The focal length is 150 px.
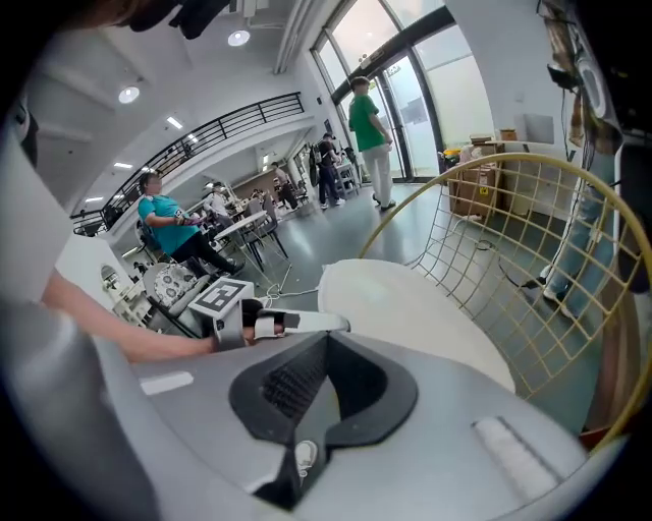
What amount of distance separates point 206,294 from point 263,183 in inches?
219.73

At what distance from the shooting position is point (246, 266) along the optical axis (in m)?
2.05

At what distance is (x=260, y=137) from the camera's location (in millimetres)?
3399

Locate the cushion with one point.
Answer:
(408,300)

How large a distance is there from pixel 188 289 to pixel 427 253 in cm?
190.0

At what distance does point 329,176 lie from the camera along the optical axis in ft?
9.61

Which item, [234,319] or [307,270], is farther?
[307,270]

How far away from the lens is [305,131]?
4.13m

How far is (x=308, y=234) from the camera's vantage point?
7.233 feet

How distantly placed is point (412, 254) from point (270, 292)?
121.9cm

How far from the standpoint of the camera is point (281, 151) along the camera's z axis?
188.00 inches

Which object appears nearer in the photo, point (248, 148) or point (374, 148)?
point (374, 148)

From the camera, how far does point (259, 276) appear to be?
164.6cm

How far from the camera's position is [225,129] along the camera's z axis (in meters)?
3.14

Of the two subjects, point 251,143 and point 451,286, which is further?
point 251,143

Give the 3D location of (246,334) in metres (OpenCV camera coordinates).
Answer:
(-0.080, 0.077, 0.135)

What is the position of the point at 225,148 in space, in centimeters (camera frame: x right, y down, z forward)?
(-269.6, -291.6, 319.5)

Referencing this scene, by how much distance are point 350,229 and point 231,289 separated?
5.808 feet
